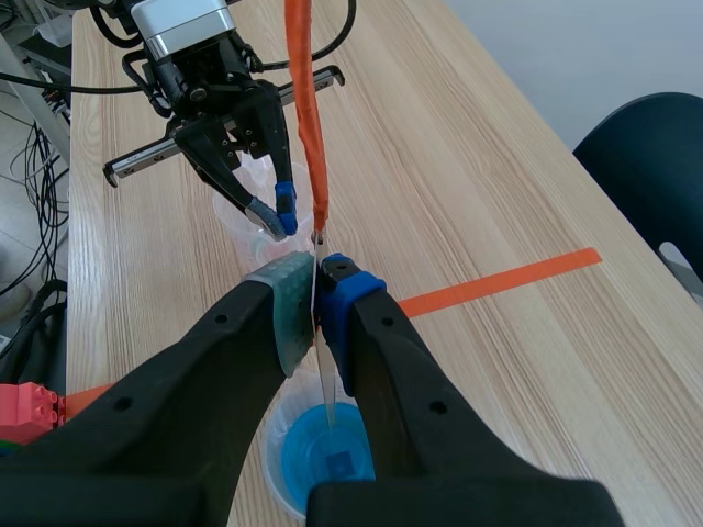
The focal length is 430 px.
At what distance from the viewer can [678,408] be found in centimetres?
37.9

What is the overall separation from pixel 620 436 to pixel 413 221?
28.0 cm

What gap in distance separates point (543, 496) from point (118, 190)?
1.782ft

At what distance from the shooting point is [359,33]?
66.8 centimetres

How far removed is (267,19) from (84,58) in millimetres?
277

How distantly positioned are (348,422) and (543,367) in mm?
188

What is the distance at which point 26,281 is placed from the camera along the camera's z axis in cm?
116.8

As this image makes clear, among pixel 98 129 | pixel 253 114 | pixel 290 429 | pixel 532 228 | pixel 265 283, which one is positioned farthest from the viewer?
pixel 98 129

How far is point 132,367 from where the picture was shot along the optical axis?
38.0 centimetres

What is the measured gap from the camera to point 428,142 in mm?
546

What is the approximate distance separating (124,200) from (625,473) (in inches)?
21.98

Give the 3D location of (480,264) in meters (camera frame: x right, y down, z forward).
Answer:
(0.128, 0.003, 0.453)

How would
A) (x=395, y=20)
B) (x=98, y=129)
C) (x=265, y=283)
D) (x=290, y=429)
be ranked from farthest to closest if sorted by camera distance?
(x=395, y=20) → (x=98, y=129) → (x=290, y=429) → (x=265, y=283)

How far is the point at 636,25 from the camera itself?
0.779 m

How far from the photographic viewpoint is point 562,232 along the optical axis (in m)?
0.478

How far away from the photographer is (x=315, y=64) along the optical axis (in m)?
0.623

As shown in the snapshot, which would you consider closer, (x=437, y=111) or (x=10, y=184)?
(x=437, y=111)

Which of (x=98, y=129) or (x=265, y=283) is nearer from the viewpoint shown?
(x=265, y=283)

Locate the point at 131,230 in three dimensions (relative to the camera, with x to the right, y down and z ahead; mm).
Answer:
(-245, -34, 460)

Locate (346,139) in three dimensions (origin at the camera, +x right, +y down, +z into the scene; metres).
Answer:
(-0.015, -0.153, 0.543)

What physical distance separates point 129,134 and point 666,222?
2.208 feet

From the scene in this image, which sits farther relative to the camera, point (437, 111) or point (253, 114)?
point (437, 111)

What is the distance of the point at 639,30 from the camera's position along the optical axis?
784mm
